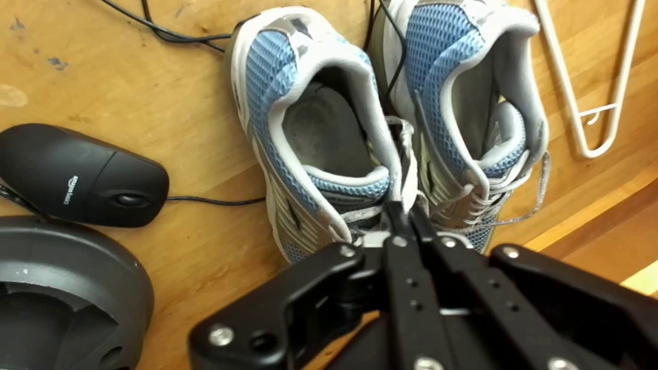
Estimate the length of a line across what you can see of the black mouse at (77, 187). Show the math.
Physical size ≈ 6.0 cm
Opposite edges: (69, 221), (90, 137)
Size in pixels = √((90 - 69)² + (221 - 137)²) = 87 px
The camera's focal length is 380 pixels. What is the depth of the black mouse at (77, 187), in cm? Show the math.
Distance from the camera = focal length × physical size / size in pixels = 380 × 6.0 / 87 = 26.2 cm
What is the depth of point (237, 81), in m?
0.238
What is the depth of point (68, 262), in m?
0.258
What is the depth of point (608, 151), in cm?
44.0
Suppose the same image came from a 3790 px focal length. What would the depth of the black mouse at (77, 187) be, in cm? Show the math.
Distance from the camera = focal length × physical size / size in pixels = 3790 × 6.0 / 87 = 261.4 cm
